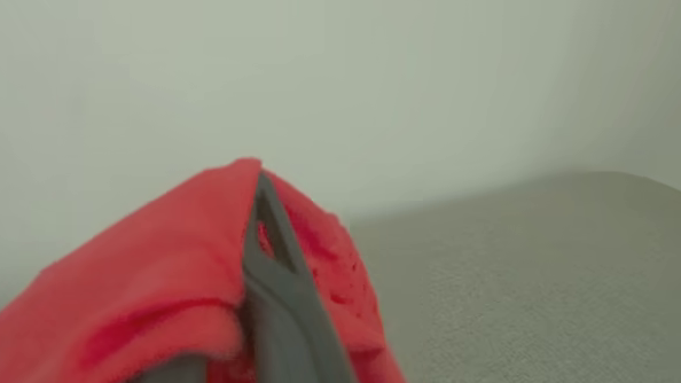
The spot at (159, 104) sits 401 millimeters from the camera.
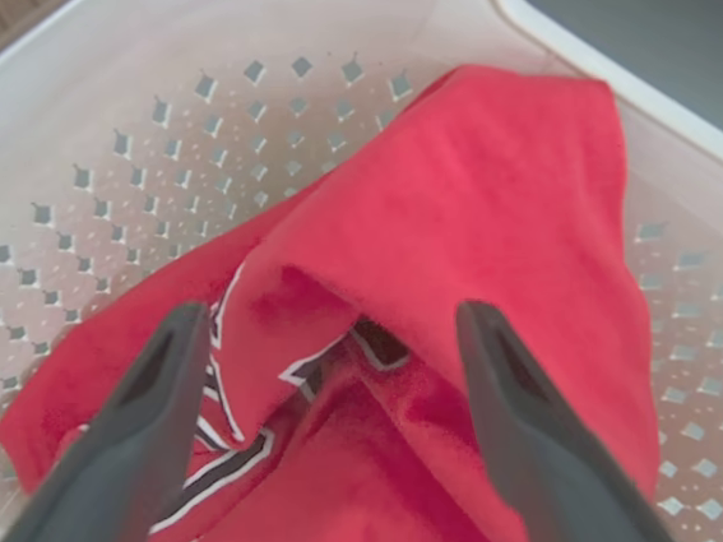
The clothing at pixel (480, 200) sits 124 millimeters from the camera.
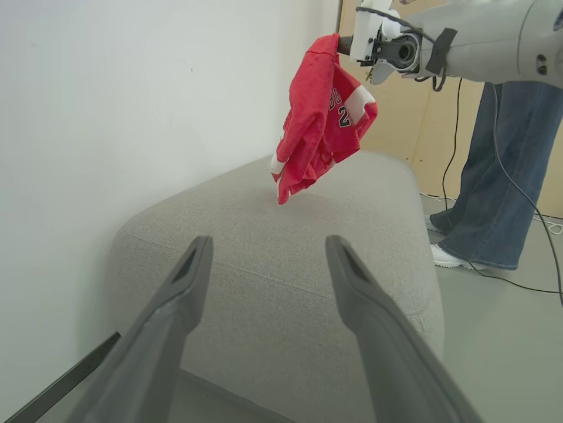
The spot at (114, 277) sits 479 millimeters from the camera.
